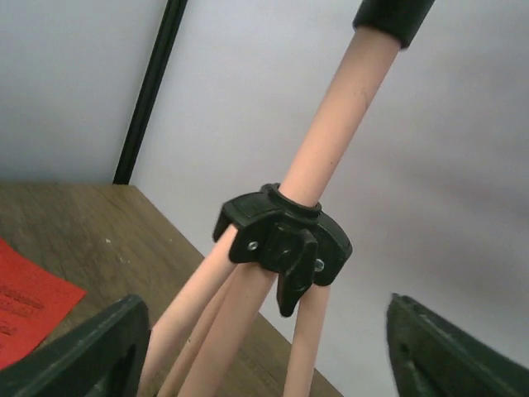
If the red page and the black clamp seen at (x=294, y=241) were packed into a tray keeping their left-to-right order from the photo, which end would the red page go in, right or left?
left

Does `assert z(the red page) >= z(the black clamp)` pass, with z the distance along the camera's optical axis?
yes

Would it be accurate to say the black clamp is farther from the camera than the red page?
no

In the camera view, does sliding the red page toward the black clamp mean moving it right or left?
right

